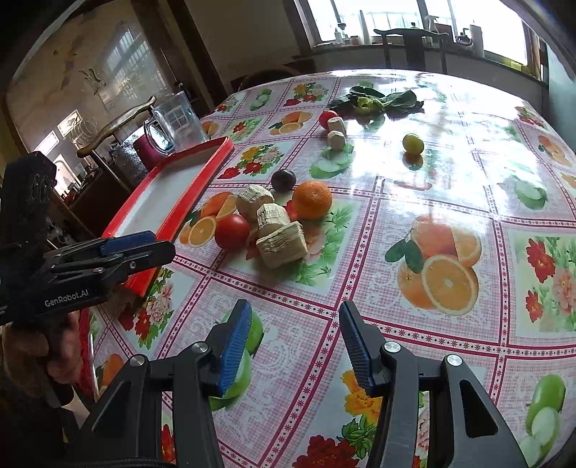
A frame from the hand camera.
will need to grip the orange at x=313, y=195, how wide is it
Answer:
Best guess: 1.4 inches.
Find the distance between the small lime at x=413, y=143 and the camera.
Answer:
About 8.3 inches from the camera.
